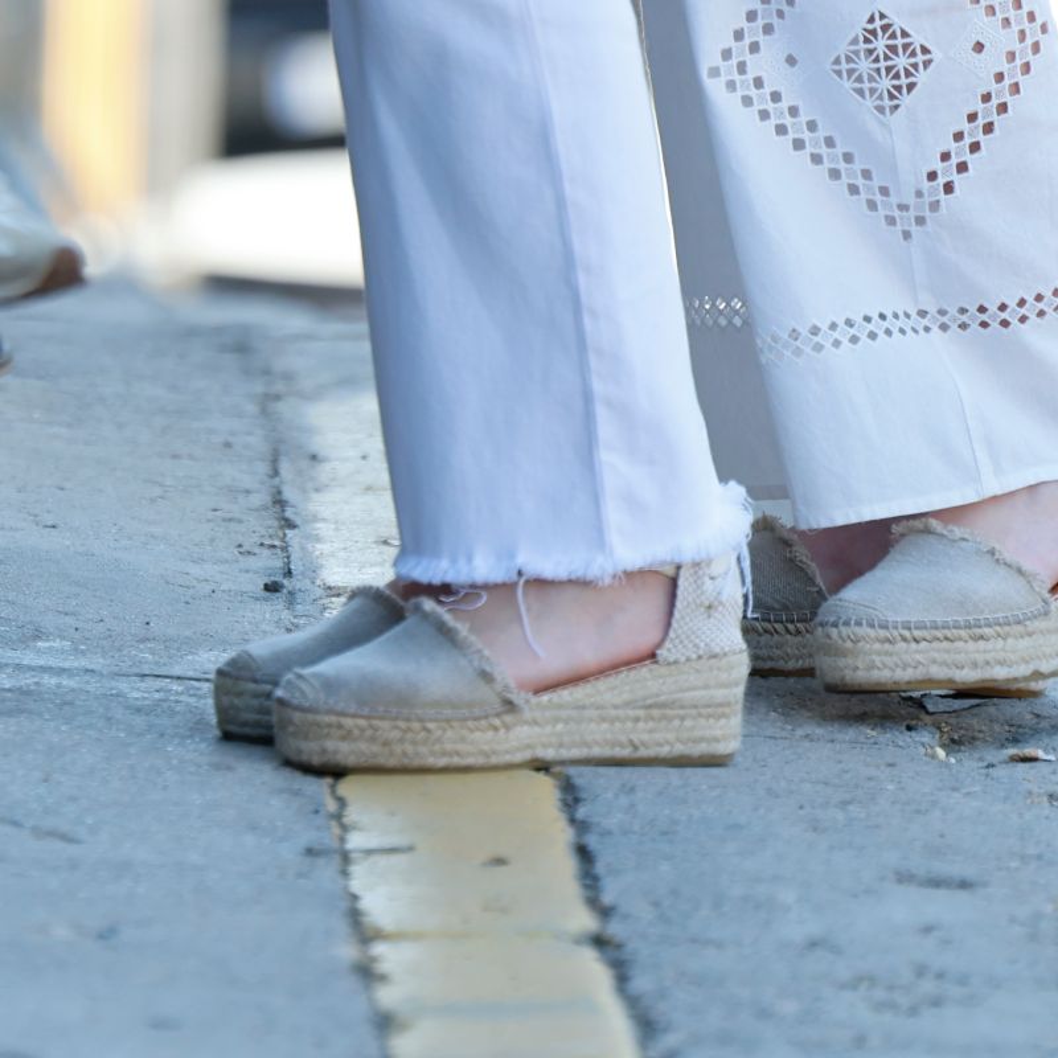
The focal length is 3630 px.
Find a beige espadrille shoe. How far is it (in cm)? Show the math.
Location: (509, 724)
Edge pixels: (278, 721), (747, 673)
Apparent size = √((747 - 278)² + (721 - 673)²) = 471 px
True size ≈ 22.6 cm
Depth = focal length × true size / apparent size = 3630 × 22.6 / 471 = 174.2 cm
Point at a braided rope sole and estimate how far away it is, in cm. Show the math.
Location: (545, 726)
Edge pixels: (278, 749), (741, 708)
Apparent size = √((741 - 278)² + (749 - 708)²) = 465 px
True size ≈ 22.5 cm
Depth = focal length × true size / apparent size = 3630 × 22.5 / 465 = 175.6 cm
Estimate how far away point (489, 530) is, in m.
1.70
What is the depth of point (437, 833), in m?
1.65
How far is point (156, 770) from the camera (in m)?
1.70
